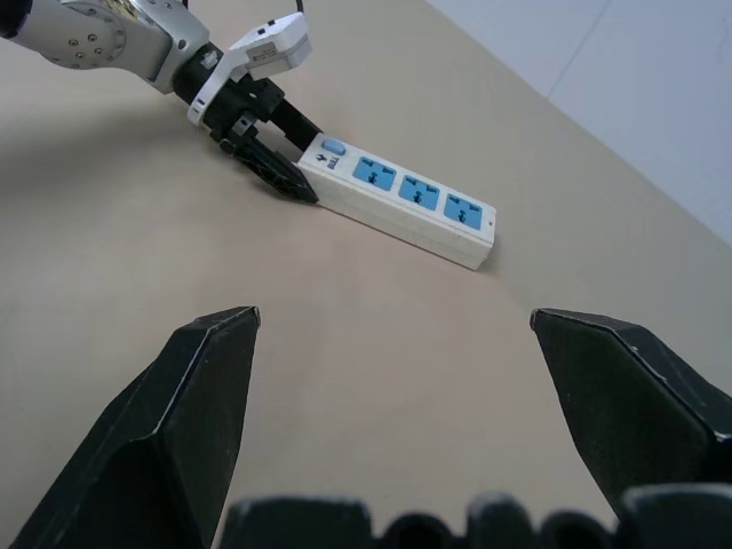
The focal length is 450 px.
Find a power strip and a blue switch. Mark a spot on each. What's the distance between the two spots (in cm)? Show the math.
Power strip: pixel (359, 185), depth ≈ 37.3 cm
Blue switch: pixel (332, 145), depth ≈ 39.4 cm
Difference in the image plane ≈ 4.6 cm
Depth difference = 39.4 − 37.3 = 2.1 cm
Distance = √(difference in the image plane² + depth difference²) = √(4.6² + 2.1²) = 5.1 cm
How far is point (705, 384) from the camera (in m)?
0.064
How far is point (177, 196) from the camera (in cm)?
34.8
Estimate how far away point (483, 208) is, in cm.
40.7
